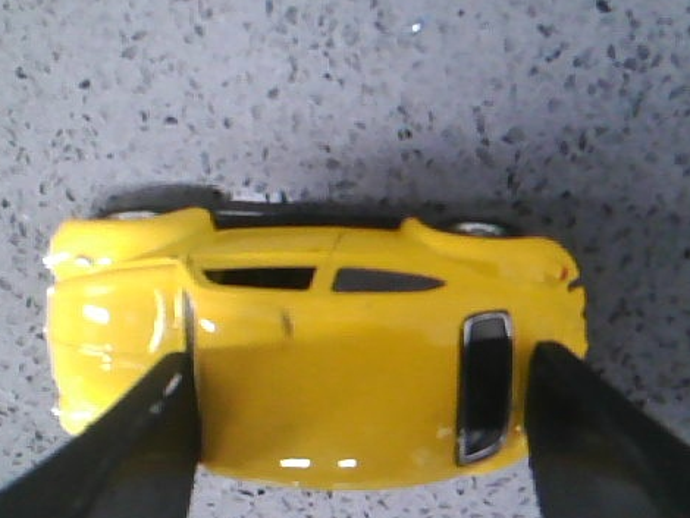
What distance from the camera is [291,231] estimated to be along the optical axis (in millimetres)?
128

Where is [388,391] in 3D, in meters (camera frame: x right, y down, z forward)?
(0.007, 0.020, 0.112)

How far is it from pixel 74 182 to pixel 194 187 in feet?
0.09

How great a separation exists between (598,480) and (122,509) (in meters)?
0.06

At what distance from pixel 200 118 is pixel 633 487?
106mm

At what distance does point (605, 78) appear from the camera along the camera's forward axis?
135 mm

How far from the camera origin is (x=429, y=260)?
11.9 cm

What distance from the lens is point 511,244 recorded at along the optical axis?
12.3cm

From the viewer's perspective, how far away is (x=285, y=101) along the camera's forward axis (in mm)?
144

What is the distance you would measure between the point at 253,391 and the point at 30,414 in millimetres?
81

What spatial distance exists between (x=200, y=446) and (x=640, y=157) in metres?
0.10

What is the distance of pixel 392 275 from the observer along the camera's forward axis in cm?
11.5

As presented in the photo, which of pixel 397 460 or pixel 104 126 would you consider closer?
pixel 397 460

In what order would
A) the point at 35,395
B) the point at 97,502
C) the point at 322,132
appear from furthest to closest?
the point at 35,395
the point at 322,132
the point at 97,502

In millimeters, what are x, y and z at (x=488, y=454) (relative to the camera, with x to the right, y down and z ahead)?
(23, 31, 116)

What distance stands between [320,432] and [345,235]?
33 millimetres

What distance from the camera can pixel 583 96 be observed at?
136 mm

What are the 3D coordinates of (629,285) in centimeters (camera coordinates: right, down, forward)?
(5.6, 0.5, 14.4)

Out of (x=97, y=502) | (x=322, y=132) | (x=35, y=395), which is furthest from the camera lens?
(x=35, y=395)

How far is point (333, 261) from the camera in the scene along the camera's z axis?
0.12 meters

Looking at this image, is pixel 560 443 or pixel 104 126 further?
pixel 104 126

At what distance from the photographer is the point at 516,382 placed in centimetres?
11.6
